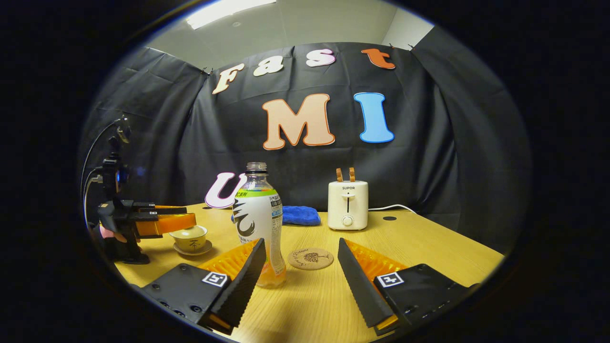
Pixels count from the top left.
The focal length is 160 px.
Query: Has point [341, 214] got more than 40 in of space between it and the camera?
Result: No.
Query: Has point [361, 115] got more than 20 in of space between it and the camera?
Result: Yes.
Query: Has point [205, 193] got more than 20 in of space between it and the camera?
Result: Yes.
